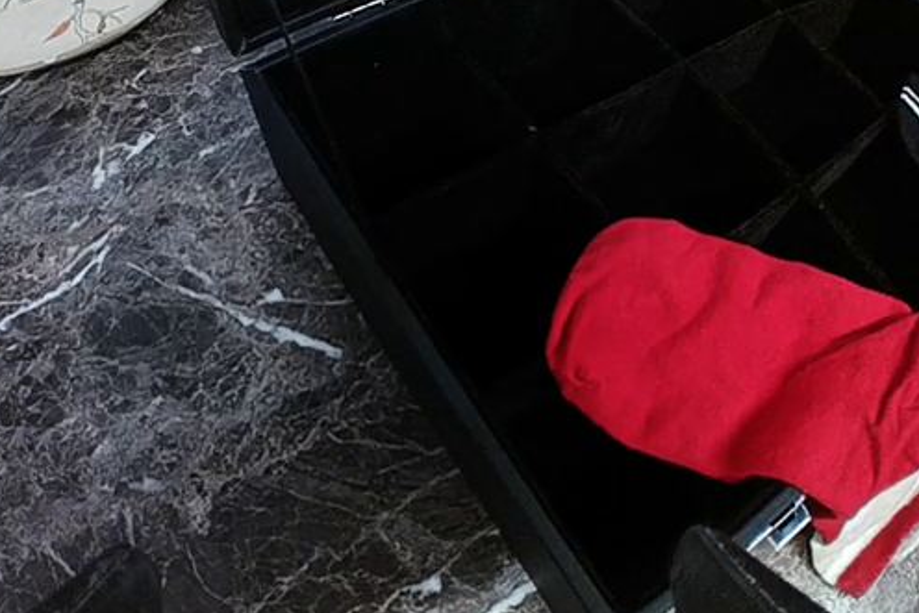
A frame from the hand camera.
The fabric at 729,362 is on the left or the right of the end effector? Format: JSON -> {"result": "right"}
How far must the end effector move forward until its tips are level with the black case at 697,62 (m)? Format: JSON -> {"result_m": 0.216}
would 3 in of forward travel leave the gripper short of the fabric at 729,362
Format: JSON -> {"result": true}
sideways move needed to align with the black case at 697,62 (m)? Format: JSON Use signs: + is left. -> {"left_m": -0.133}
